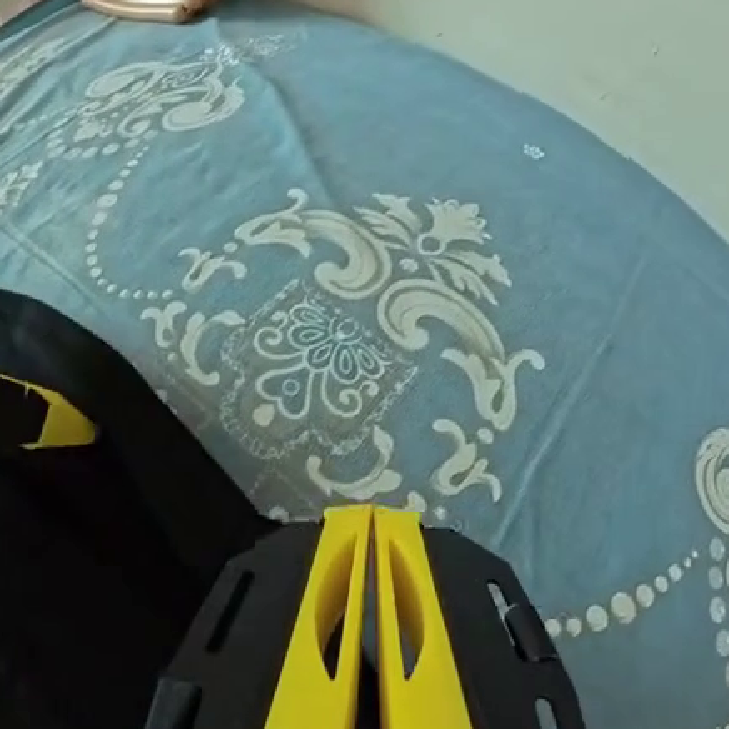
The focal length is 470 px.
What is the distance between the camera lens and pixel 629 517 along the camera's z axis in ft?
0.907

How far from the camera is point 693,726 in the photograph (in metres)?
0.197

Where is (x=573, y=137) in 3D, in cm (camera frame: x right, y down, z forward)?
(24.1, -28.9, 52.4)

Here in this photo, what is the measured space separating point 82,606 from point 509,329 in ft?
1.094

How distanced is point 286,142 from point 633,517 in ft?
1.429

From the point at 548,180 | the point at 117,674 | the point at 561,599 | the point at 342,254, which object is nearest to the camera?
the point at 117,674

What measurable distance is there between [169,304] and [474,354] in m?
0.218

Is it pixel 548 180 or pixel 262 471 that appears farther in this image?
pixel 548 180

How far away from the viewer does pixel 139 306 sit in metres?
0.325

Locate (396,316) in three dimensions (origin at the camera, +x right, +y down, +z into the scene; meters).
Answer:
(0.022, -0.035, 0.340)

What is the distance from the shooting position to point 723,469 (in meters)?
0.310

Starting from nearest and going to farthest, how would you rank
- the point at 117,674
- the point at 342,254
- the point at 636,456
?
the point at 117,674, the point at 636,456, the point at 342,254

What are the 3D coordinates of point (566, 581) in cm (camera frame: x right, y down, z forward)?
(12.6, 12.4, 24.8)

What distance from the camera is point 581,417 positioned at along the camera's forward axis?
1.029 ft

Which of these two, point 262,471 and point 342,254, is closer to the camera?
point 262,471

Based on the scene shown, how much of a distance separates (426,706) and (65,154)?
571mm

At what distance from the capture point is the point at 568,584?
24.6cm

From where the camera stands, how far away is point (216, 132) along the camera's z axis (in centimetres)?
45.0

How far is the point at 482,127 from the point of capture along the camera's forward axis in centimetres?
49.8

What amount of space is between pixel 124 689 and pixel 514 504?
249mm

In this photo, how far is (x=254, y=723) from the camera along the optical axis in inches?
2.11

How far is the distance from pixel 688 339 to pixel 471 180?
243 millimetres

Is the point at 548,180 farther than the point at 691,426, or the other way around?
the point at 548,180
